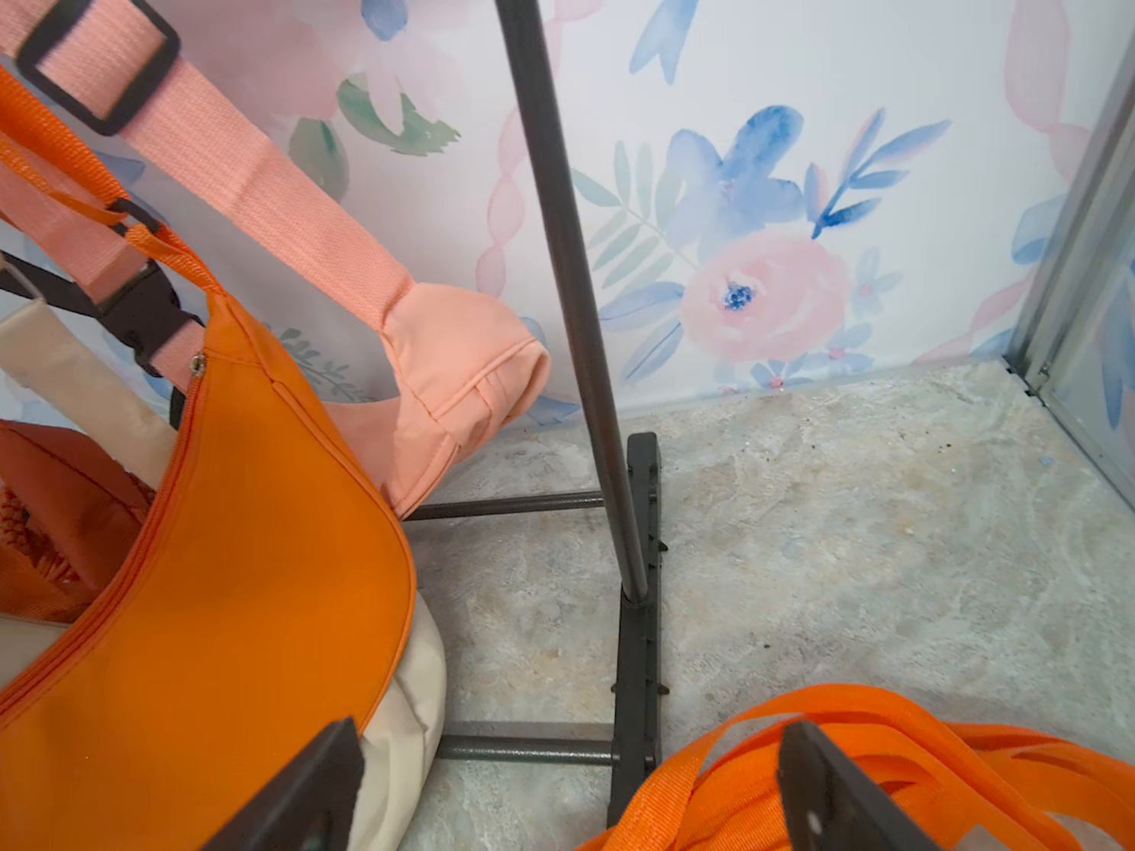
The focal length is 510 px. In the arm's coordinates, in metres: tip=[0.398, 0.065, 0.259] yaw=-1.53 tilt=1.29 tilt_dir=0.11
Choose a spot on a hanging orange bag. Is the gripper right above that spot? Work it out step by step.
Hanging orange bag: pixel (235, 594)
Spot straight below the gripper: below the image
Error right in the image ~ -0.225 m
Error up in the image ~ 0.125 m
Image right, in the arm's axes = (cos(yaw), sin(yaw)) = (cos(-1.53), sin(-1.53)) = (0.041, -0.999)
Image up, in the arm's axes = (-sin(yaw), cos(yaw)) = (0.999, 0.041)
Move = error right * image right + error up * image up = -0.225 * (0.041, -0.999) + 0.125 * (0.999, 0.041) = (0.116, 0.230) m
Goal = tip + move = (0.398, 0.065) + (0.116, 0.230) = (0.514, 0.295) m
Distance to move = sqrt(0.116**2 + 0.230**2) = 0.258 m
Lined up (within 0.02 m)? 0.258 >= 0.02, so no
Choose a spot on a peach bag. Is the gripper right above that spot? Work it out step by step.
Peach bag: pixel (456, 373)
Spot straight below the gripper: below the image
Error right in the image ~ -0.078 m
Error up in the image ~ 0.191 m
Image right, in the arm's axes = (cos(yaw), sin(yaw)) = (cos(-1.53), sin(-1.53)) = (0.041, -0.999)
Image up, in the arm's axes = (-sin(yaw), cos(yaw)) = (0.999, 0.041)
Move = error right * image right + error up * image up = -0.078 * (0.041, -0.999) + 0.191 * (0.999, 0.041) = (0.188, 0.086) m
Goal = tip + move = (0.398, 0.065) + (0.188, 0.086) = (0.586, 0.151) m
Distance to move = sqrt(0.188**2 + 0.086**2) = 0.207 m
Lined up (within 0.02 m)? 0.207 >= 0.02, so no
